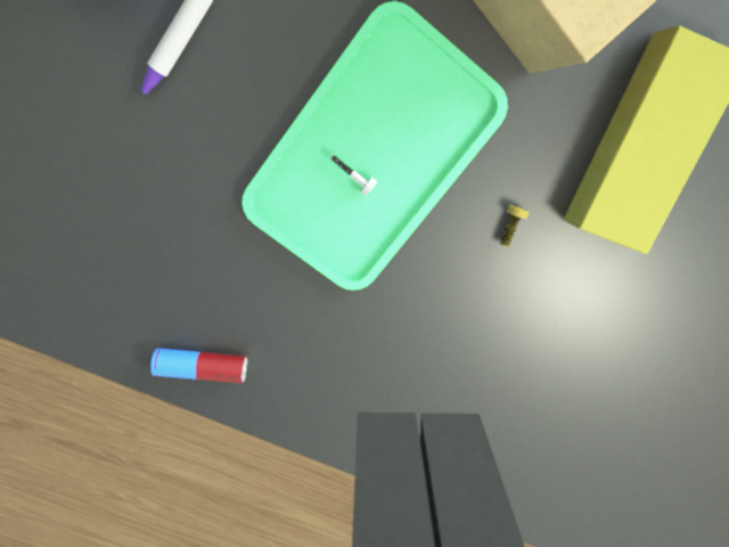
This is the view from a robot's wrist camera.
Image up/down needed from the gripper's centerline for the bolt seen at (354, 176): Up
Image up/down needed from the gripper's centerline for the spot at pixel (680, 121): Up
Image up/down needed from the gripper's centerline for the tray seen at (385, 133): Up
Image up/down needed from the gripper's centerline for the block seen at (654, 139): Up
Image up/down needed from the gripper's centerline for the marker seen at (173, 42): Up
